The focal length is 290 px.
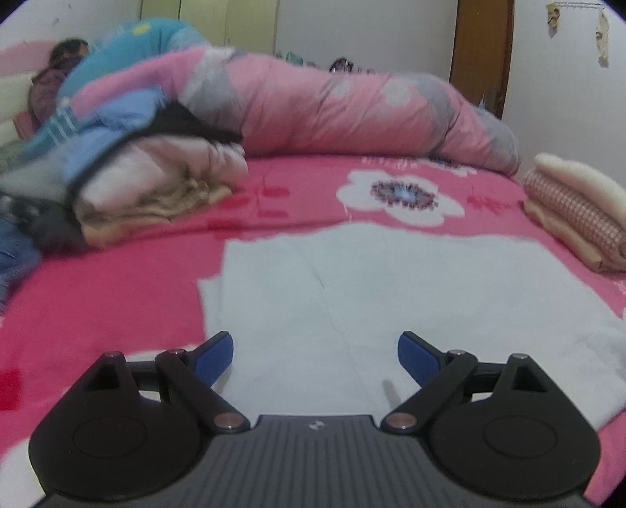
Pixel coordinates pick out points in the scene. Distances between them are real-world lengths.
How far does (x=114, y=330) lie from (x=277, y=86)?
1.790ft

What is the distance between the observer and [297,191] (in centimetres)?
46.7

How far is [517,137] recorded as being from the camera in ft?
4.89

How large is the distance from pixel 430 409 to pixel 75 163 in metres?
0.41

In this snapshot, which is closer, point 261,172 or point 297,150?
point 261,172

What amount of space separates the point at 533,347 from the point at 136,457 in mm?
280

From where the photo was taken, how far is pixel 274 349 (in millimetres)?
189

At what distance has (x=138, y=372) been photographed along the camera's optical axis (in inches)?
3.15

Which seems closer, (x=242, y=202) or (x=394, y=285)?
(x=394, y=285)

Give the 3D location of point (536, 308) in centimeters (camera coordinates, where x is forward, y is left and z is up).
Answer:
(24.4, -23.7, -4.5)

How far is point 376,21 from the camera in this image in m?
1.82

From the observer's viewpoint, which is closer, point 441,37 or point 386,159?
point 386,159

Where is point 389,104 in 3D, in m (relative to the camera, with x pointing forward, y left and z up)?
(0.616, -0.179, 0.395)

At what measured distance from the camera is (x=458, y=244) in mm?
317

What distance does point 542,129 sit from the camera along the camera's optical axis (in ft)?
4.07

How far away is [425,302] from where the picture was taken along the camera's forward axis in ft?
0.80

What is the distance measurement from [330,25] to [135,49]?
81.49 inches

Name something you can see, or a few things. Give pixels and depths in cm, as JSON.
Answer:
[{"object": "rolled pink quilt", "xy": [333, 113], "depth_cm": 57.7}, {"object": "pink flowered bedcover", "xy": [98, 297], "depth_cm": 20.9}, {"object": "white garment", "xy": [372, 297], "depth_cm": 23.9}]
